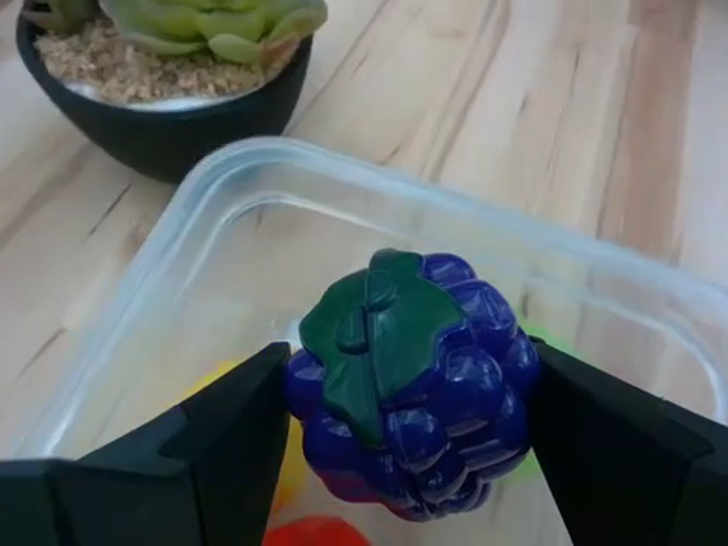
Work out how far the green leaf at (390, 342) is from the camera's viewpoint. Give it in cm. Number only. 8.0
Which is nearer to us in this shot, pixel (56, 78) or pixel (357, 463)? pixel (357, 463)
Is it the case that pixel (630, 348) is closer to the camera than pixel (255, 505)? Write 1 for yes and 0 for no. 0
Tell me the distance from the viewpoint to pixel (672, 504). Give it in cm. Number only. 6.0
